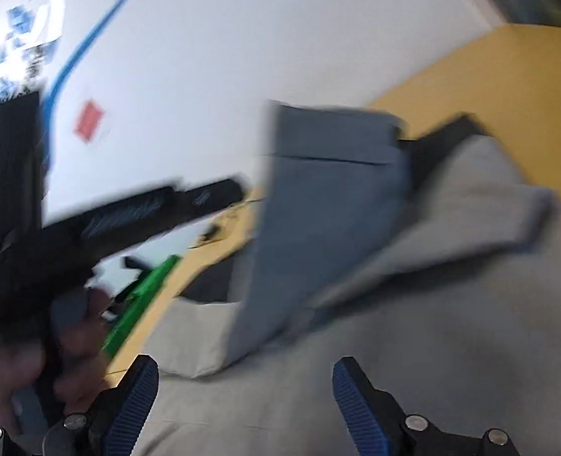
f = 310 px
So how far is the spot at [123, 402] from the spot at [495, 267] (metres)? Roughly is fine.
0.22 metres

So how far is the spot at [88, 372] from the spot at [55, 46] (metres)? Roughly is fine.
1.64 metres

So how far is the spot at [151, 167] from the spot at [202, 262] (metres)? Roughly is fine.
0.71 metres

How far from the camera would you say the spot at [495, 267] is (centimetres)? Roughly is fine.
17 centimetres

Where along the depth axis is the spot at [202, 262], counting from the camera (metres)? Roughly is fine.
0.86 metres

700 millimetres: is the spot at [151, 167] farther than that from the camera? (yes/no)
yes

